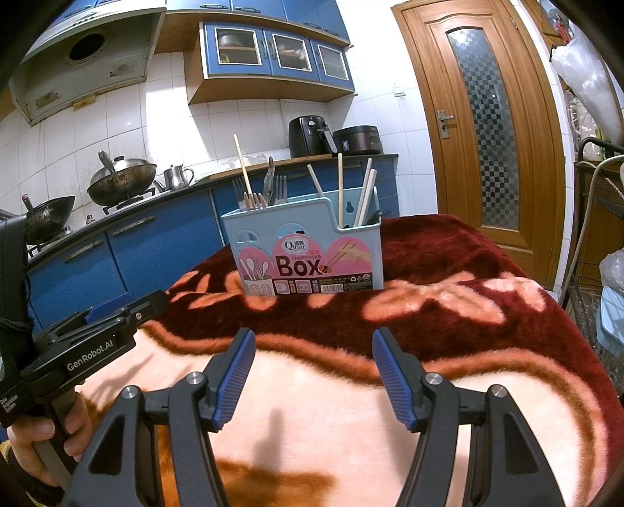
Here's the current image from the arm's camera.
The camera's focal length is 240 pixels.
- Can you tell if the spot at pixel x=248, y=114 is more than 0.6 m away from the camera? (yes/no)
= Yes
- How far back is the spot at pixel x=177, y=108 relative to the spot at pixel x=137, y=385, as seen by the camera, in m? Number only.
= 0.750
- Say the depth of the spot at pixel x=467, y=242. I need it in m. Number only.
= 0.307
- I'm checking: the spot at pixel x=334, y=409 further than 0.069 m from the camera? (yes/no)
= Yes
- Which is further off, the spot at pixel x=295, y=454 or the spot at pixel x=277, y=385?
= spot at pixel x=277, y=385
